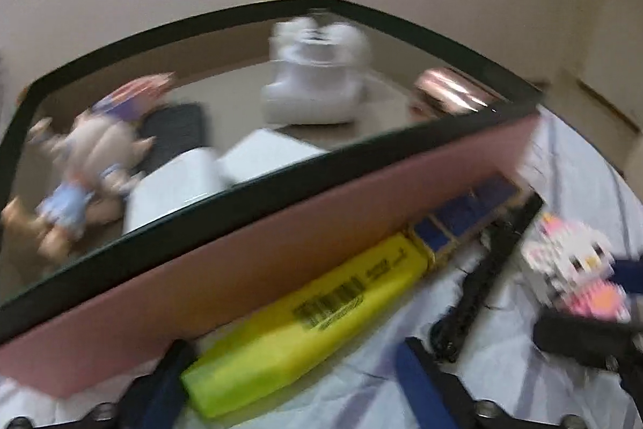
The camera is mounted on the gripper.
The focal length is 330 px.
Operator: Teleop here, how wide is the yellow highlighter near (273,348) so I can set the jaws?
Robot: 0.02 m
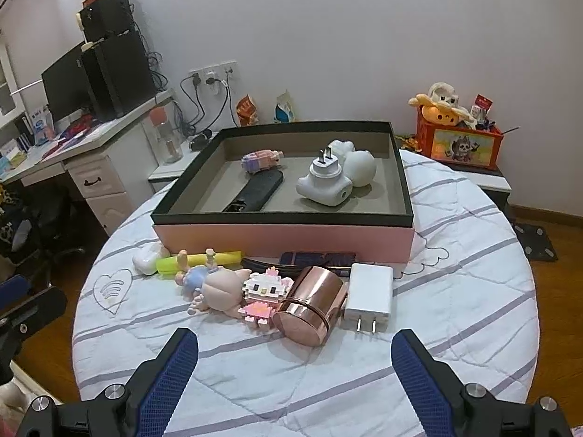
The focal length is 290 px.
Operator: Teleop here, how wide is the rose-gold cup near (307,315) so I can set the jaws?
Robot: 0.04 m
